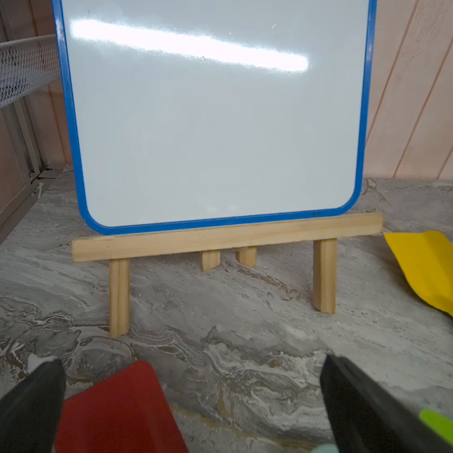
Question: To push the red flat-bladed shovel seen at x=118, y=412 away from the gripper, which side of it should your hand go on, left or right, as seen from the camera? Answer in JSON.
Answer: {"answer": "right"}

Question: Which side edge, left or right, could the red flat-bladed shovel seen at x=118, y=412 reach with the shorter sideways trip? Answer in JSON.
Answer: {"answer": "left"}

